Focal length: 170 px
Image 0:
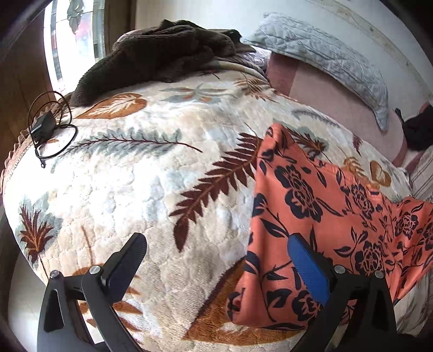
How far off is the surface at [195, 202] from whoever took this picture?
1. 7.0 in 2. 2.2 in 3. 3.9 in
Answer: 1
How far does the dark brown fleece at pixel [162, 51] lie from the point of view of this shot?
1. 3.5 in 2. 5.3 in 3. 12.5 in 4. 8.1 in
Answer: 3
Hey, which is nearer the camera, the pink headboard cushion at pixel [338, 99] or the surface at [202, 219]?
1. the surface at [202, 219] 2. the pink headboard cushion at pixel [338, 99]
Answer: 1
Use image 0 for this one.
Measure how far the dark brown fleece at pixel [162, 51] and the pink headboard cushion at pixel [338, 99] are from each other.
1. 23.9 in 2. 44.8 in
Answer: 1
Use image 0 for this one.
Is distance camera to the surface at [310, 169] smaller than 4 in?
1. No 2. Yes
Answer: 1
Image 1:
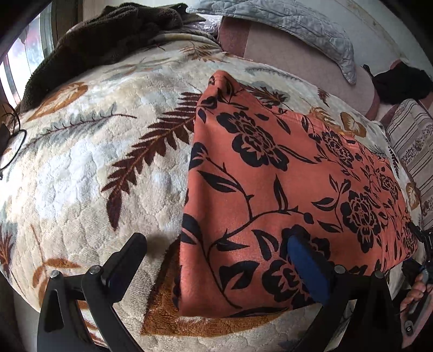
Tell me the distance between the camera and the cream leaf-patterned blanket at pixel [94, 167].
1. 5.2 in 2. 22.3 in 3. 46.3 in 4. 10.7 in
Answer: 1
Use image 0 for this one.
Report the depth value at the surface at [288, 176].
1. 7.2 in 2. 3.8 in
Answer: 1
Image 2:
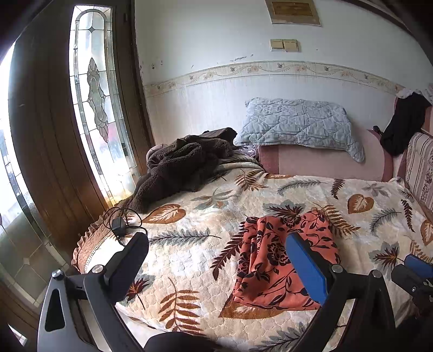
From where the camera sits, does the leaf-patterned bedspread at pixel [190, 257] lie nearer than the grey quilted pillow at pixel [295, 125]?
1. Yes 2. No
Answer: 1
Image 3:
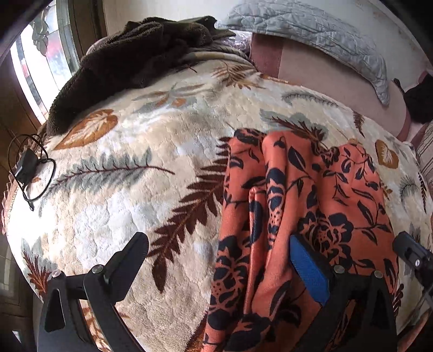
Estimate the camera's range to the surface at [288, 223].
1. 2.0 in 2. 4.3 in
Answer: 2
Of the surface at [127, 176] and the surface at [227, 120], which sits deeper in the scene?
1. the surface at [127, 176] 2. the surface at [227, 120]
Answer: 2
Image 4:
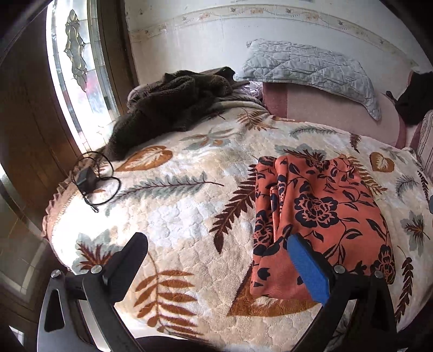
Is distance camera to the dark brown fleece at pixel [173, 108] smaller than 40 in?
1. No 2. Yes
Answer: 2
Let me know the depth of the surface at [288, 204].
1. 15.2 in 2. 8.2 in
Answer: 2
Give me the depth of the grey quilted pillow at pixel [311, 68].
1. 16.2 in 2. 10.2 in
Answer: 1
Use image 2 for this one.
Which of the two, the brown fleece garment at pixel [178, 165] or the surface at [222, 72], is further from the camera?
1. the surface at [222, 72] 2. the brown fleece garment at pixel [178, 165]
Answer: 1
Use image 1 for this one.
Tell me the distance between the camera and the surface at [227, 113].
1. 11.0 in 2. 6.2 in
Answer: 2
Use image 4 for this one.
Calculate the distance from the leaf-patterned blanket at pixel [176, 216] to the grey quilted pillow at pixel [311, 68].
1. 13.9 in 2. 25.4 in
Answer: 2
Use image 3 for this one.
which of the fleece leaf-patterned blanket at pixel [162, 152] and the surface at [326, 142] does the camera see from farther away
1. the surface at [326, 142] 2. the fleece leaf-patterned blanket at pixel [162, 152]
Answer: 1
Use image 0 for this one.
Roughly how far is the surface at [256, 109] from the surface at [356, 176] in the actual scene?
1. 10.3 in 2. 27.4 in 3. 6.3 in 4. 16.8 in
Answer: 1
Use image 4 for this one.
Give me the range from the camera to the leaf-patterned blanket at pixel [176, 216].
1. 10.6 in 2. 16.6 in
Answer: 1
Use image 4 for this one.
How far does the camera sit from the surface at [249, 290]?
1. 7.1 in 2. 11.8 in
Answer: 1
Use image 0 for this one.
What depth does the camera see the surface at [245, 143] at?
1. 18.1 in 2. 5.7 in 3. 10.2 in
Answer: 3
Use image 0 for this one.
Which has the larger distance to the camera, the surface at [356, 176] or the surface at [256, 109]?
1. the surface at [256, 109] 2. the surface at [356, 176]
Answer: 1
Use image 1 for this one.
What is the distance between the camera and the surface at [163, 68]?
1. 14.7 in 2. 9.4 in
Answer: 2
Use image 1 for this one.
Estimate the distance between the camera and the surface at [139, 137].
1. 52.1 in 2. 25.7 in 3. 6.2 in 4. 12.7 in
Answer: 3
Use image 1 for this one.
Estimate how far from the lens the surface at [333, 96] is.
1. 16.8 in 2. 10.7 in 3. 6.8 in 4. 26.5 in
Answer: 1
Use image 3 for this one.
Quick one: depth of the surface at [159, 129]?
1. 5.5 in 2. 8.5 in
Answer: 2
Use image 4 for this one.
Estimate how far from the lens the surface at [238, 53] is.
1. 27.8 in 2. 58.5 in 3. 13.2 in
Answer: 1
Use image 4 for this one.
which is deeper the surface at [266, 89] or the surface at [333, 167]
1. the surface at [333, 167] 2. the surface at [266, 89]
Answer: 2
